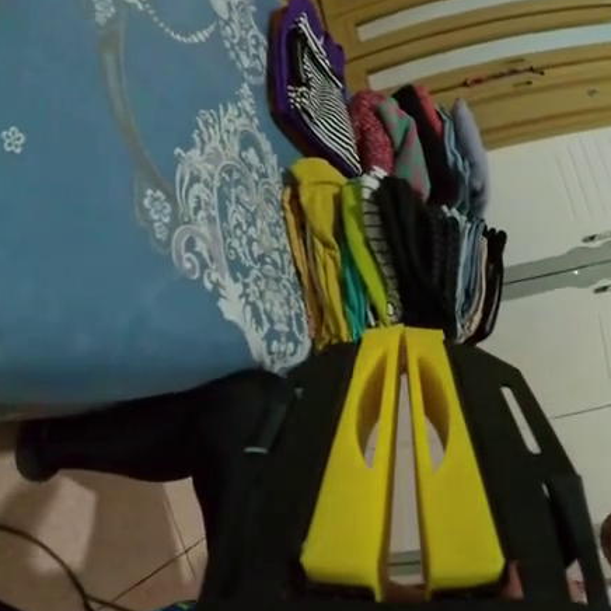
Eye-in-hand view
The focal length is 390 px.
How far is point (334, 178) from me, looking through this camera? 78.5cm
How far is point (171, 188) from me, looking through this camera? 48.7cm
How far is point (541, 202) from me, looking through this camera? 137.2cm
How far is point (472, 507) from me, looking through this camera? 6.3cm
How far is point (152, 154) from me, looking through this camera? 46.2cm
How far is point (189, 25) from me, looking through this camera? 57.0cm
